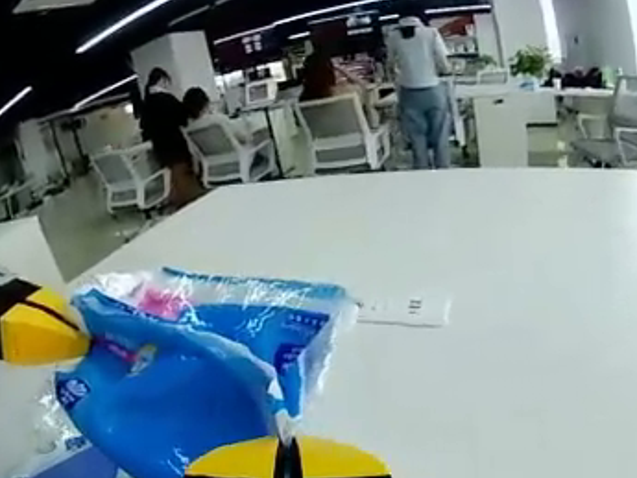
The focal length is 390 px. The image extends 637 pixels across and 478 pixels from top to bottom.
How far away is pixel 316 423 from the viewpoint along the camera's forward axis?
30.5 cm

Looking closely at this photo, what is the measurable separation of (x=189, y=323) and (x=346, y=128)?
245.7cm

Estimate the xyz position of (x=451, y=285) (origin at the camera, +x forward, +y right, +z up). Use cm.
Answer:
(46.3, 16.6, -5.5)

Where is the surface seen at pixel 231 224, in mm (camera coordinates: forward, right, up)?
(838, -188, 33)

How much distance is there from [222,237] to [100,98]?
5.603 metres

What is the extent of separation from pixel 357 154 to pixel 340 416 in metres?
2.346

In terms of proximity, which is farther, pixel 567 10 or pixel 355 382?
pixel 567 10

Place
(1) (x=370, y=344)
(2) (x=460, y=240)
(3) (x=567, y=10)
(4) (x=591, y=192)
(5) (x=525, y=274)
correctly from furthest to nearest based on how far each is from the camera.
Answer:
(3) (x=567, y=10) → (4) (x=591, y=192) → (2) (x=460, y=240) → (5) (x=525, y=274) → (1) (x=370, y=344)

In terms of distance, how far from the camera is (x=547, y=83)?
8.987 ft

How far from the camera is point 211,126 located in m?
2.708

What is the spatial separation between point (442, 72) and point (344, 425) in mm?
2644

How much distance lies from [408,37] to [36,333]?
266.7cm

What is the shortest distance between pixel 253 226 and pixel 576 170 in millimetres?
762

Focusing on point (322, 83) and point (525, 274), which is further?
point (322, 83)

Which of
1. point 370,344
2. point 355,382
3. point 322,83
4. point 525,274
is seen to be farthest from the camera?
point 322,83

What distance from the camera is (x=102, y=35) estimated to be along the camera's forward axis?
163.50 inches

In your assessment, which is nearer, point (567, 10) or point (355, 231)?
point (355, 231)

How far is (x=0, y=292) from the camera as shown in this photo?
0.158 m

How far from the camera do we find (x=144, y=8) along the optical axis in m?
3.821

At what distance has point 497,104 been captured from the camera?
257.6 centimetres

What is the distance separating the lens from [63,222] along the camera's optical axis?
13.718 feet

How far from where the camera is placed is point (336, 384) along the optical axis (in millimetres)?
347

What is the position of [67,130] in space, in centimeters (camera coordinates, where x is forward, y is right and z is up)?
(468.8, -360.6, 166.6)
